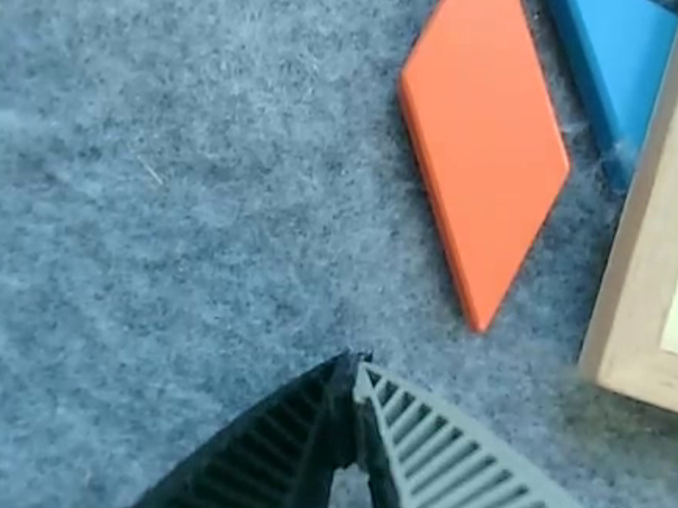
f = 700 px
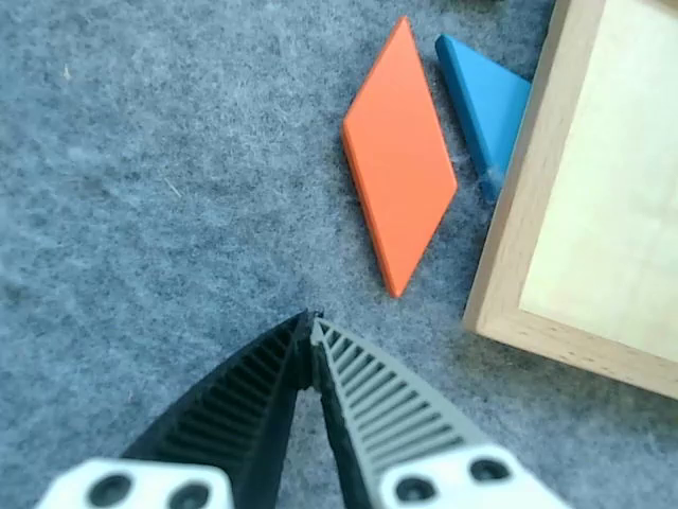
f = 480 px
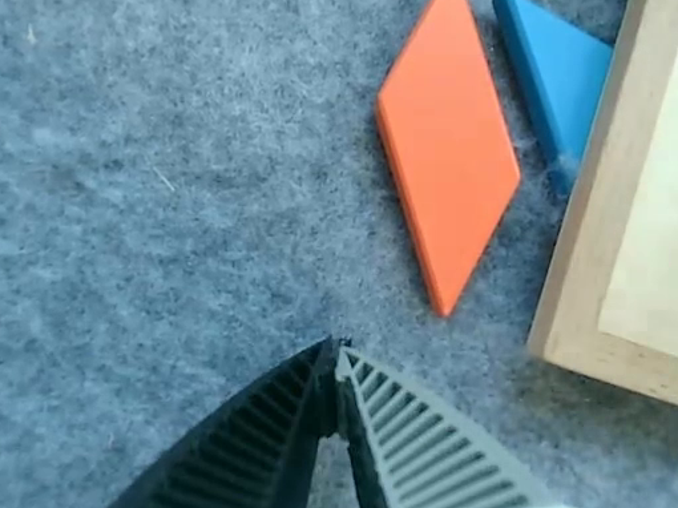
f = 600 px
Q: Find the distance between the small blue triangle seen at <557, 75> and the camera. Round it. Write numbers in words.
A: five inches
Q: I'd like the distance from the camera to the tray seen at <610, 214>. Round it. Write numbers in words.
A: five inches
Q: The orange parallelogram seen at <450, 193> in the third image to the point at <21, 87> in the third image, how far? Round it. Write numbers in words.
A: four inches
